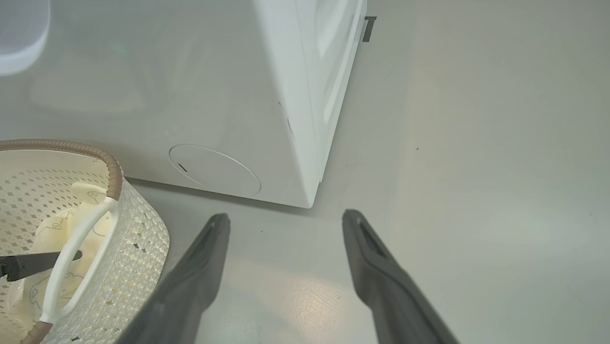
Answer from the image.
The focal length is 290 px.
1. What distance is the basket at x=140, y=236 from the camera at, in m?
I'd estimate 0.286 m.
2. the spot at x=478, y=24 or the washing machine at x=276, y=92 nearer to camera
The washing machine at x=276, y=92 is nearer the lens.
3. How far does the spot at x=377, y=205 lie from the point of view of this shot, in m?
Maybe 0.345 m.
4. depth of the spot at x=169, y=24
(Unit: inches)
The depth is 6.1 in.
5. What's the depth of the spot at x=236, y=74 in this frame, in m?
Roughly 0.173 m from the viewpoint.
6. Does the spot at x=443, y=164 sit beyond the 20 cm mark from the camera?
yes
